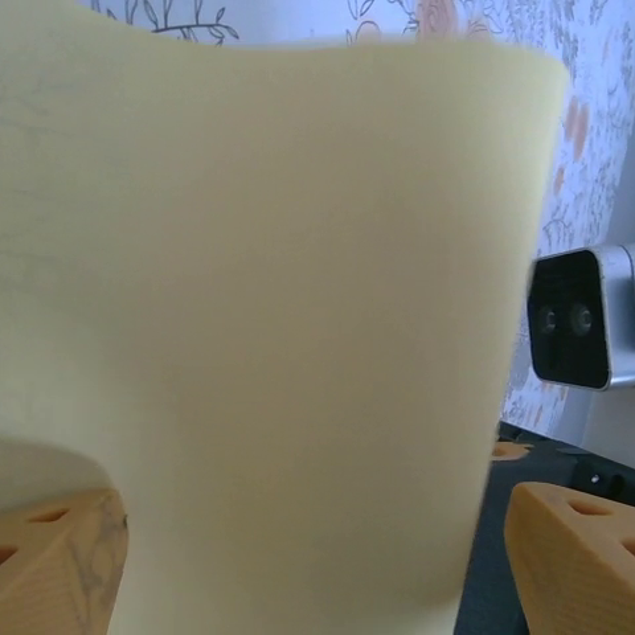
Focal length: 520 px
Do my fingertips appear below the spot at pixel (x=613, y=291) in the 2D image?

yes

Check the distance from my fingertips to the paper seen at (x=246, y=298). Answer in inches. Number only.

1.6

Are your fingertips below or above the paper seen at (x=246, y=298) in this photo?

below

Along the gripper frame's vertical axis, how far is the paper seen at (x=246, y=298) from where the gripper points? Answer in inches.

up: 1.2

